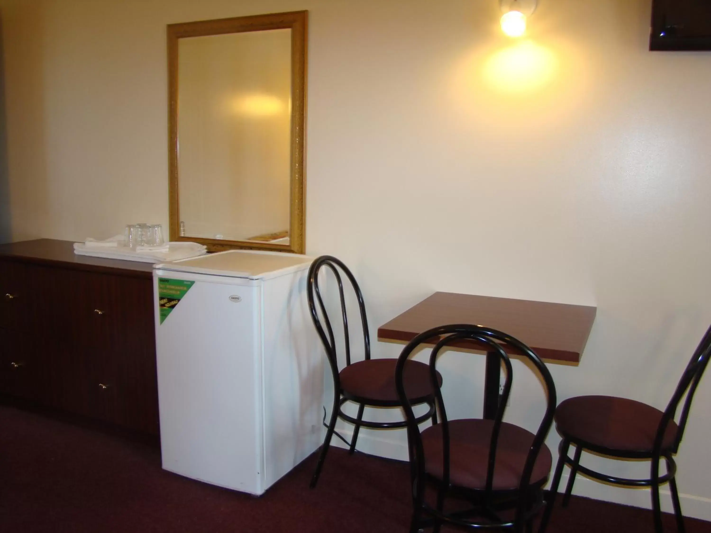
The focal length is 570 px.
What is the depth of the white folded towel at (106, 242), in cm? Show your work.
Endpoints: (84, 243), (120, 240)
Real size ≈ 17.8 cm
Size in pixels = sqrt((120 - 84)^2 + (243 - 240)^2) = 36 px
Depth = focal length * real size / size in pixels = 570 * 17.8 / 36 = 281.8 cm
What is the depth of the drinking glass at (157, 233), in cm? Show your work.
Endpoints: (155, 223), (157, 245)
Real size ≈ 10.9 cm
Size in pixels = sqrt((157 - 155)^2 + (245 - 223)^2) = 22 px
Depth = focal length * real size / size in pixels = 570 * 10.9 / 22 = 282.4 cm
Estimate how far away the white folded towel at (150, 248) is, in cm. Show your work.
Endpoints: (135, 250), (169, 247)
Real size ≈ 15.5 cm
Size in pixels = sqrt((169 - 135)^2 + (250 - 247)^2) = 34 px
Depth = focal length * real size / size in pixels = 570 * 15.5 / 34 = 259.9 cm
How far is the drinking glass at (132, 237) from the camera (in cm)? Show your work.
Endpoints: (131, 224), (131, 248)
Real size ≈ 11.6 cm
Size in pixels = 248 - 224 = 24 px
Depth = focal length * real size / size in pixels = 570 * 11.6 / 24 = 275.5 cm
